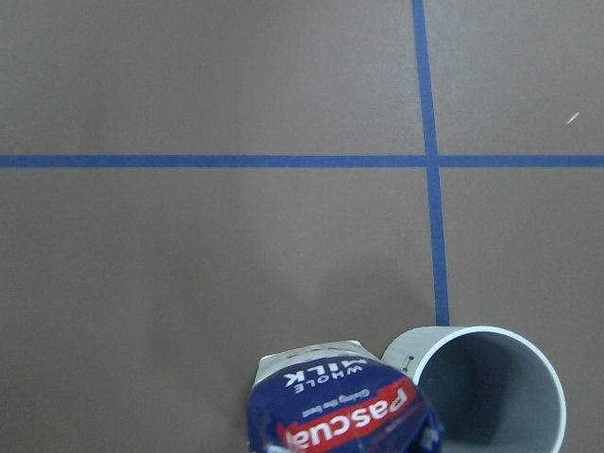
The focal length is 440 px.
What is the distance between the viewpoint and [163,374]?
0.310m

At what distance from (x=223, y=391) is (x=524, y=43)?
367 millimetres

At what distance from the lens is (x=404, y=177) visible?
343mm

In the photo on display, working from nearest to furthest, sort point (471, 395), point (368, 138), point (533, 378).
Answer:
point (533, 378) < point (471, 395) < point (368, 138)

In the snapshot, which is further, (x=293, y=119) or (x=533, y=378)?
(x=293, y=119)

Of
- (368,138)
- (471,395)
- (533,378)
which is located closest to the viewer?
(533,378)

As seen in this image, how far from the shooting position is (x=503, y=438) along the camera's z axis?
0.896ft

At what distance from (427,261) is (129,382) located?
0.762ft

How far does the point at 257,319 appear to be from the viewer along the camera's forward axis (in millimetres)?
320

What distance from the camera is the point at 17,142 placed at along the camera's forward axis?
0.337m

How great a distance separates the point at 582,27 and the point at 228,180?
1.073ft

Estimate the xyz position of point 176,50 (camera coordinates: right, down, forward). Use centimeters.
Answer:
(-10.2, -14.5, 35.5)

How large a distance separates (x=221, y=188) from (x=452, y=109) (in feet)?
0.642

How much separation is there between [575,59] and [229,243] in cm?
32.4

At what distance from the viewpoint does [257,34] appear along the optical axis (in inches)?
14.17

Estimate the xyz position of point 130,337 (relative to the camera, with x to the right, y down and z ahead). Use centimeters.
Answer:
(-12.3, 7.7, 31.4)

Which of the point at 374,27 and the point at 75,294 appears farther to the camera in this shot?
the point at 374,27

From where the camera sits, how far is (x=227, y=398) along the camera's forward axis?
0.309 m

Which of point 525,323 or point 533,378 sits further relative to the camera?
point 525,323

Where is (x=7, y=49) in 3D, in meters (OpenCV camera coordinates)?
(-0.238, -0.145, 0.351)

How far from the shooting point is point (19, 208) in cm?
32.8

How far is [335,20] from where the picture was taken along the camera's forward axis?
36.5cm

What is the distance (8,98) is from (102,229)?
133 millimetres
